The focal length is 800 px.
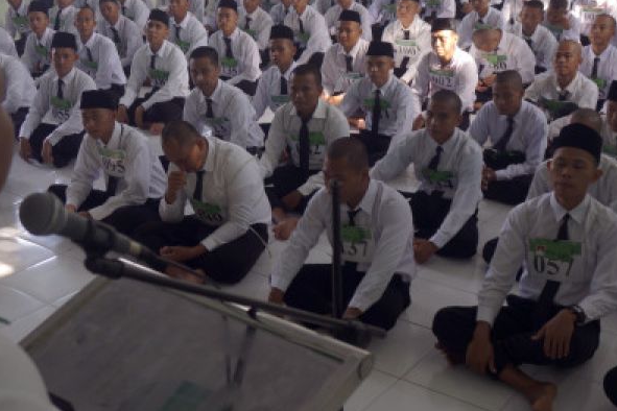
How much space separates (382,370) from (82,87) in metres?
4.14

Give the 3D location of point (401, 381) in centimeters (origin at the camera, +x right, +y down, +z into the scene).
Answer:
(41, 78, 355)

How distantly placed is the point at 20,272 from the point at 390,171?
2408 mm

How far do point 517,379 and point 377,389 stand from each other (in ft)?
1.95

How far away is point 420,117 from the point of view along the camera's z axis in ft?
22.2

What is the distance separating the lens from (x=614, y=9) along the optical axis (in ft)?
30.7

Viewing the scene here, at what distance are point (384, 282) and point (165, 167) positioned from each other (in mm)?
3098

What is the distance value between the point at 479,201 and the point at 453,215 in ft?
1.24

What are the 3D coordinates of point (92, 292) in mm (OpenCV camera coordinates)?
(-420, 169, 1536)

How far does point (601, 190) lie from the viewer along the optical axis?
4.49 meters

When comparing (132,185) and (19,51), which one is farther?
(19,51)

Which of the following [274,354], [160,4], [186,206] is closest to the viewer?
[274,354]

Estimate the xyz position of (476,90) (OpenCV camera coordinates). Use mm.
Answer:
(1580, -1077, 7773)

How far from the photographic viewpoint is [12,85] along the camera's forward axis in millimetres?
7191

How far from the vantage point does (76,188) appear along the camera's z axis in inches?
206

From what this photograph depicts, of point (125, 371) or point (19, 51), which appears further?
point (19, 51)

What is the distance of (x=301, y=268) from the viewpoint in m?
4.20

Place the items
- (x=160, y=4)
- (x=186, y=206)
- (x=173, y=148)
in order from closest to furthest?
(x=173, y=148) < (x=186, y=206) < (x=160, y=4)

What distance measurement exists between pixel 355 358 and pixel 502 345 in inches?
96.1

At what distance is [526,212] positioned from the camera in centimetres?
372

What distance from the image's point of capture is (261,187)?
475cm

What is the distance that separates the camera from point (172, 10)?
29.0 ft

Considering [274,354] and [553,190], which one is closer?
[274,354]
